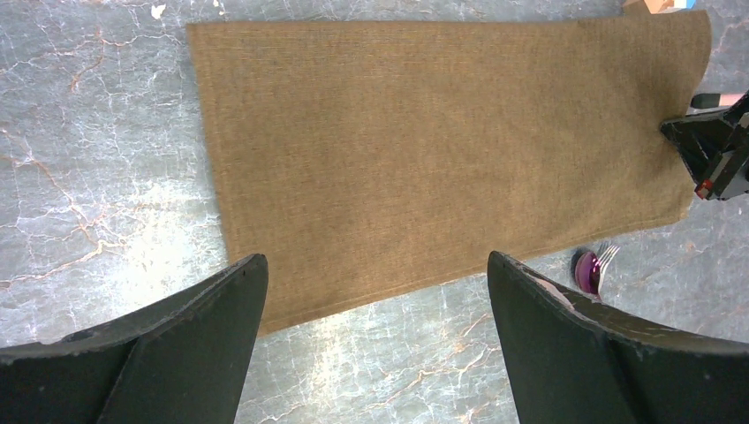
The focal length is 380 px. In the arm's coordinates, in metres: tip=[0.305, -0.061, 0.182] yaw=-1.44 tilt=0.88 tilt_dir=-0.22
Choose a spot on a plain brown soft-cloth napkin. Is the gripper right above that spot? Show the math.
Plain brown soft-cloth napkin: pixel (425, 145)
Spot straight below the gripper: (296, 223)
Error right in the picture ≈ 0.118 m
Error up in the picture ≈ 0.066 m
Picture right, in the arm's axes = (cos(yaw), sin(yaw)) = (cos(-1.44), sin(-1.44)) = (0.130, -0.991)
Picture up, in the arm's axes = (-sin(yaw), cos(yaw)) = (0.991, 0.130)
Move = error right · picture right + error up · picture up = 0.118 · (0.130, -0.991) + 0.066 · (0.991, 0.130) = (0.081, -0.108) m
Target = tip + move = (0.305, -0.061) + (0.081, -0.108) = (0.386, -0.169) m
Distance to move = √(0.081² + (-0.108)²) = 0.135 m
Lined up (within 0.02 m)? 0.135 ≥ 0.02, so no
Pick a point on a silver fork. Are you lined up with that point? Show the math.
Silver fork: pixel (609, 249)
Spot straight below the gripper: (296, 223)
Error right in the picture ≈ 0.375 m
Error up in the picture ≈ -0.049 m
Picture right, in the arm's axes = (cos(yaw), sin(yaw)) = (cos(-1.44), sin(-1.44)) = (0.130, -0.991)
Picture up, in the arm's axes = (-sin(yaw), cos(yaw)) = (0.991, 0.130)
Move = error right · picture right + error up · picture up = 0.375 · (0.130, -0.991) + (-0.049) · (0.991, 0.130) = (0.000, -0.378) m
Target = tip + move = (0.305, -0.061) + (0.000, -0.378) = (0.305, -0.439) m
Distance to move = √(0.000² + (-0.378)²) = 0.378 m
Lined up (within 0.02 m)? 0.378 ≥ 0.02, so no
